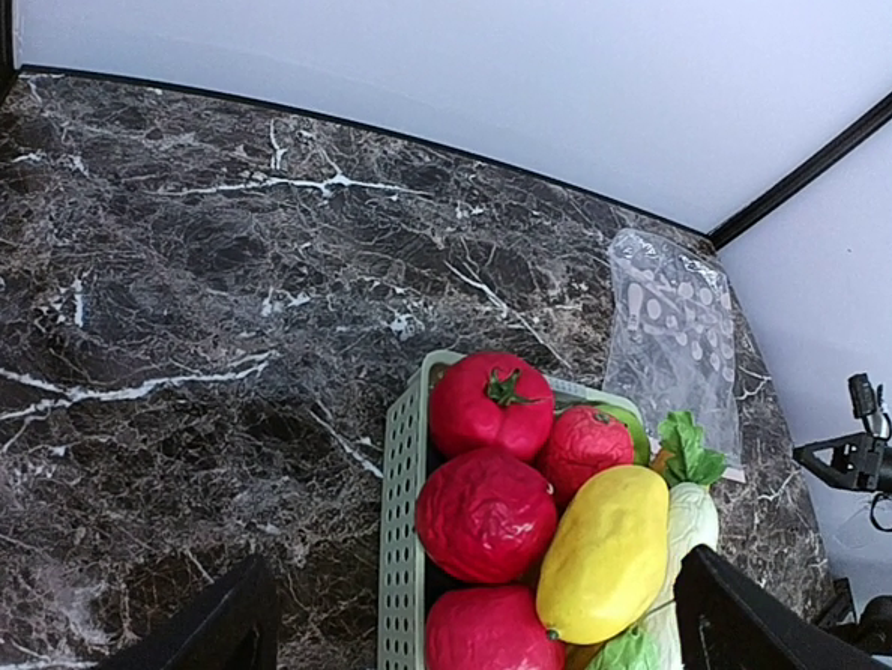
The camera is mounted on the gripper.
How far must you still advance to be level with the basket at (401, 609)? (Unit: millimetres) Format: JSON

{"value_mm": 116}

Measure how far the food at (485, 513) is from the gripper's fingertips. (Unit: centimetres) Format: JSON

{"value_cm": 14.9}

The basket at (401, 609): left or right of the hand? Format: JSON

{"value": "left"}

